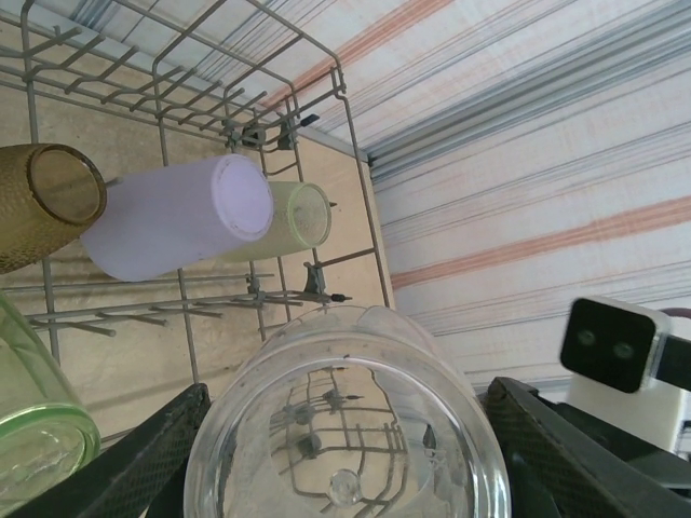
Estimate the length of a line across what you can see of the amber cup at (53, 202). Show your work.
True span ~ 6.4 cm
Edges: (53, 144), (53, 251)
Apparent span = 251 - 144 = 107 px
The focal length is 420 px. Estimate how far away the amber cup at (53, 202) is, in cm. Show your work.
Depth = focal length * true span / apparent span = 420 * 6.4 / 107 = 25.1 cm
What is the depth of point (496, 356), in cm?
73.4
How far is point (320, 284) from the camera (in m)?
0.47
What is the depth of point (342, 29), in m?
0.52
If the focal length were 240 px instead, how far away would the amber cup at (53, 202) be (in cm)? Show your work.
Depth = focal length * true span / apparent span = 240 * 6.4 / 107 = 14.4 cm
